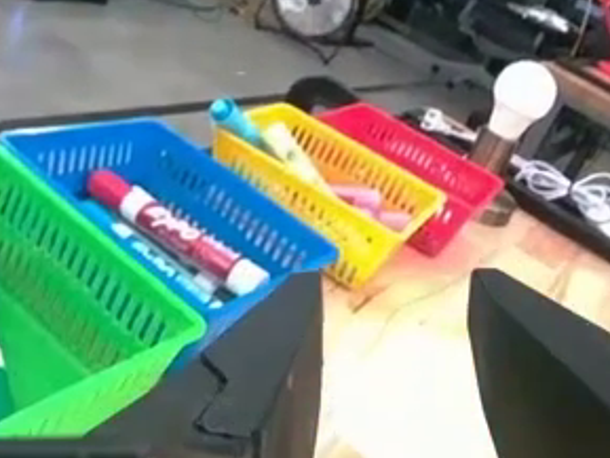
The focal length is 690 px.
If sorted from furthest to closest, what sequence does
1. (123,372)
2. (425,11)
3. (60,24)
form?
(425,11) → (60,24) → (123,372)

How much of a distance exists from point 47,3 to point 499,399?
3.62 m

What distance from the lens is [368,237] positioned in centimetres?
43.0

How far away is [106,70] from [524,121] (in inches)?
99.90

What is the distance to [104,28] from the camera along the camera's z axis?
3308 millimetres

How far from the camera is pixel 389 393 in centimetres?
38.2

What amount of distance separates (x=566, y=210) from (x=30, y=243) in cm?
59.4

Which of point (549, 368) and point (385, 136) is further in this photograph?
point (385, 136)

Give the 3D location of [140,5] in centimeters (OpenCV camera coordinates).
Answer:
(-92.9, -127.1, 385.2)

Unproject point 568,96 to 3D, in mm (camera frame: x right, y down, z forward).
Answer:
(745, -375, 1871)

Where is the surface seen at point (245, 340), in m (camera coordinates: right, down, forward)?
(-0.007, 0.013, 0.080)

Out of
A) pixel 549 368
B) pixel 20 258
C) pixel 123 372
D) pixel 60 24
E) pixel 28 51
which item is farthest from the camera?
pixel 60 24

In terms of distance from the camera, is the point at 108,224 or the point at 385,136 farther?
the point at 385,136

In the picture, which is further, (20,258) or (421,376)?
(421,376)

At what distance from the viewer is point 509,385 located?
3.48 inches

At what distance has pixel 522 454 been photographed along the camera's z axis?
8.6 cm

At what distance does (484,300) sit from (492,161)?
1.938 feet

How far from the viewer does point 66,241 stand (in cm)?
31.1

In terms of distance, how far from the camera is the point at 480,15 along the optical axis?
423.5 cm

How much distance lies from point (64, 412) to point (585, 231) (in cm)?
61.0

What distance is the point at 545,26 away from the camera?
12.374ft

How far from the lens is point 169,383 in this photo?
0.07m

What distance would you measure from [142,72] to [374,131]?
2.58m
